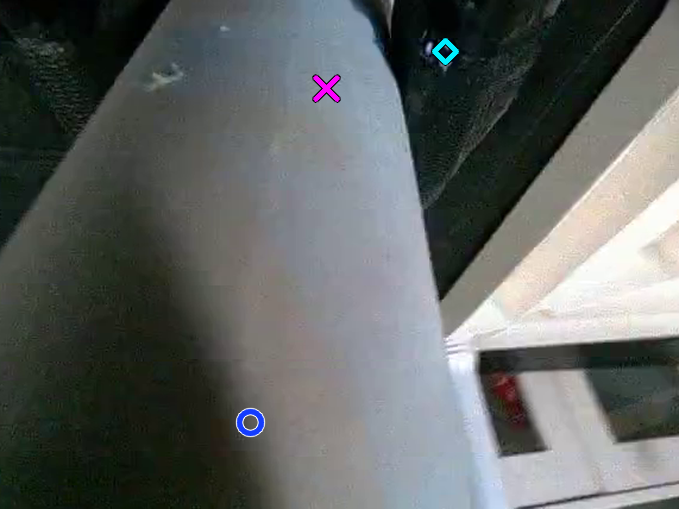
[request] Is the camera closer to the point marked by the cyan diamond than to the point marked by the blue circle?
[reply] No
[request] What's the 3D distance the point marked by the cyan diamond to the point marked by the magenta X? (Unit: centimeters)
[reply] 1.8 cm
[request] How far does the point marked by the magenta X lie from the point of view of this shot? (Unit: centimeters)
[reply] 6.3 cm
